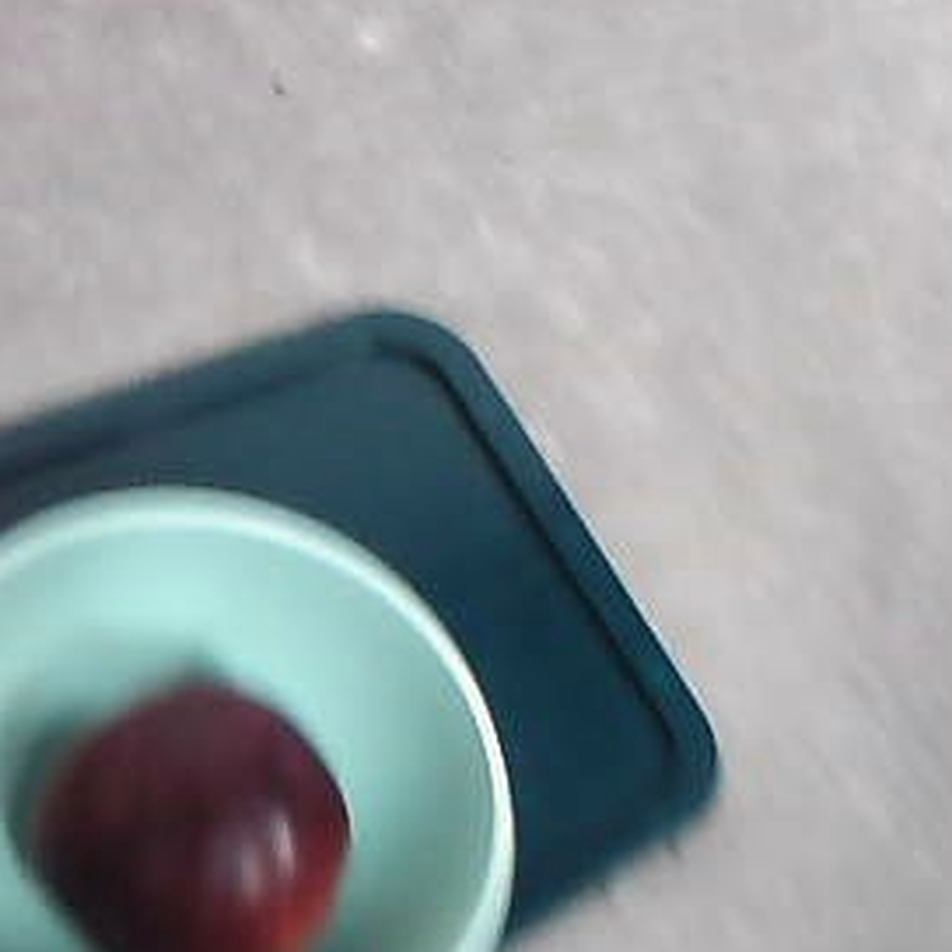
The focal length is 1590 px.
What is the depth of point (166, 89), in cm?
43.7
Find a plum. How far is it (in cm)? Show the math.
Pixel: (201, 841)
Opposite edges: (91, 731), (311, 951)
Span in the image = √((311 − 91)² + (951 − 731)²) = 311 px
Physical span ≈ 6.2 cm
Distance from the camera = focal length × physical span / span in the image = 1590 × 6.2 / 311 = 31.7 cm
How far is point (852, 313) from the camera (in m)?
0.520
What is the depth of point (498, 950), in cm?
38.1
